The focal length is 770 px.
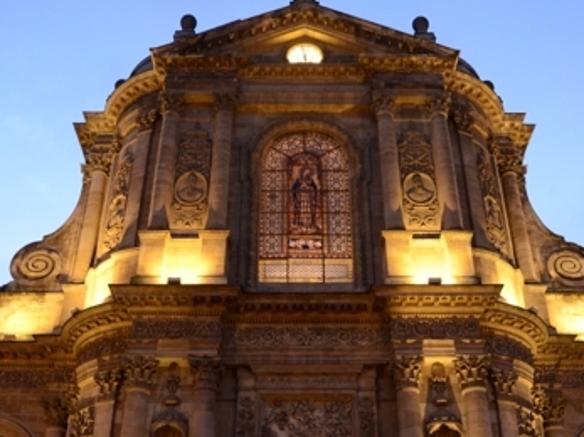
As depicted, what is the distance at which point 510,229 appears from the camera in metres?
24.1

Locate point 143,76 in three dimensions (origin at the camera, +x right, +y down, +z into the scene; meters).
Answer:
(-4.64, -4.44, 24.68)

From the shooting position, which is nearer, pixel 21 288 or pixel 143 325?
pixel 143 325

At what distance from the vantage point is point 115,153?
25.1 metres

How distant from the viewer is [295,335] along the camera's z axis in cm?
1927

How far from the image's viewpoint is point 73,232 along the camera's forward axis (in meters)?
24.5

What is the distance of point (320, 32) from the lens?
25.4m

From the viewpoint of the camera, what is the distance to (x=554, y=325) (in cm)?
2210

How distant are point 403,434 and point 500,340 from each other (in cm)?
379

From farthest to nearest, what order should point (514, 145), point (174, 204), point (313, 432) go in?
point (514, 145)
point (174, 204)
point (313, 432)

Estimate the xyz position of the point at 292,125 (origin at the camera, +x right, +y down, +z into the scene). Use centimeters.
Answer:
(0, -283, 2383)

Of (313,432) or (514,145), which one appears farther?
(514,145)

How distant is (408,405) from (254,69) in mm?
11737

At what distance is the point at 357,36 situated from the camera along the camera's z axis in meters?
25.3

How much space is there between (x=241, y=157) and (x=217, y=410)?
7914 millimetres

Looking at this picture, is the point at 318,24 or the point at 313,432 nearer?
the point at 313,432

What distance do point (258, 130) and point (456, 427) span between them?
10787 mm

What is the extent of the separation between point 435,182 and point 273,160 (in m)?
4.94

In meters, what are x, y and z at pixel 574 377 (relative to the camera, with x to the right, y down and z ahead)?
(7.88, 4.42, 21.24)

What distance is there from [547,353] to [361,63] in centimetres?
1030

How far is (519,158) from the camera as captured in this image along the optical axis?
2619 cm

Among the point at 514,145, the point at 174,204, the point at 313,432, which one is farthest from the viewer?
the point at 514,145

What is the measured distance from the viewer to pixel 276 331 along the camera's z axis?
19345 millimetres
